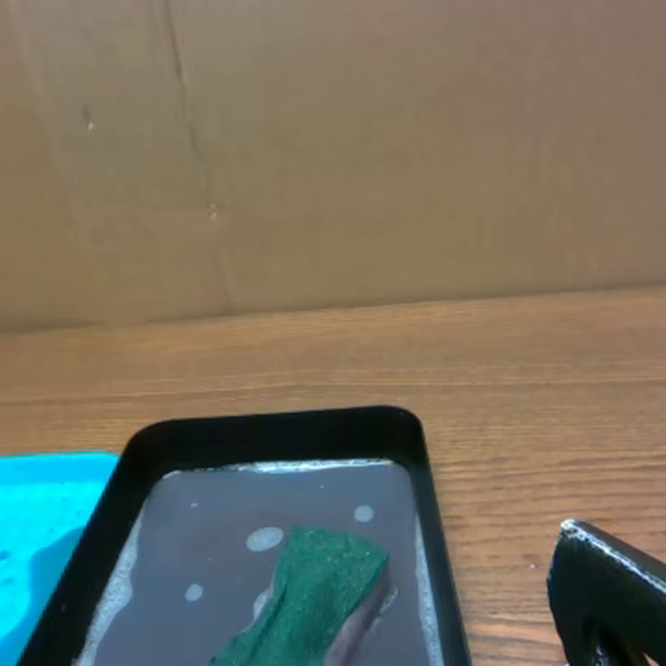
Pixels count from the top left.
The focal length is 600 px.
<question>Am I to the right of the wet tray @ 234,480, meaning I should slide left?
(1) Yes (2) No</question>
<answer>1</answer>
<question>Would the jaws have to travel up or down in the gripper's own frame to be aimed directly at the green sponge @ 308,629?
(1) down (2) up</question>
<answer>1</answer>
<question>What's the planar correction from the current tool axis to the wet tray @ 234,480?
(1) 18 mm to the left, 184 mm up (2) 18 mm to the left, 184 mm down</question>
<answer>2</answer>
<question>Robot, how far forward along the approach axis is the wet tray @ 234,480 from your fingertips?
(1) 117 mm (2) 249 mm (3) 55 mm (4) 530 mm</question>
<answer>2</answer>
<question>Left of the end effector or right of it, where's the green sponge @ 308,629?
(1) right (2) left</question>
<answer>1</answer>
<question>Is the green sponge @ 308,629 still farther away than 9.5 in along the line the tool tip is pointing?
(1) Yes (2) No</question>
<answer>2</answer>
